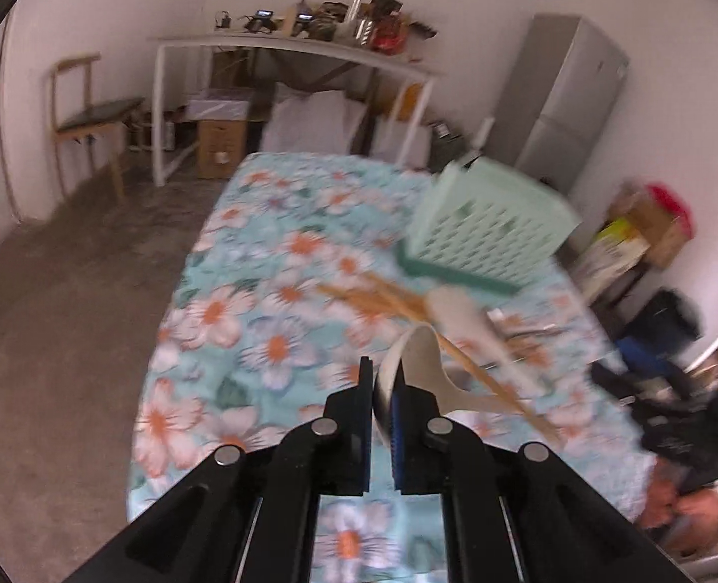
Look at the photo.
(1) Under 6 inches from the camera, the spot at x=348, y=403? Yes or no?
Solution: Yes
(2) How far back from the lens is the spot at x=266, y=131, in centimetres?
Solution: Roughly 125.1 centimetres from the viewpoint.
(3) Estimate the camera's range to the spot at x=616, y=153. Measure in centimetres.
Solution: Depth: 140.9 centimetres.
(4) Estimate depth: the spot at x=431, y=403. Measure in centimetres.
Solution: About 9.1 centimetres from the camera.
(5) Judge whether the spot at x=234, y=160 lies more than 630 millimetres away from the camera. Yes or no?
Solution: Yes
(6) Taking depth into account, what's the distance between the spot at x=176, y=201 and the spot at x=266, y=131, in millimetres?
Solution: Roughly 518 millimetres in a straight line.
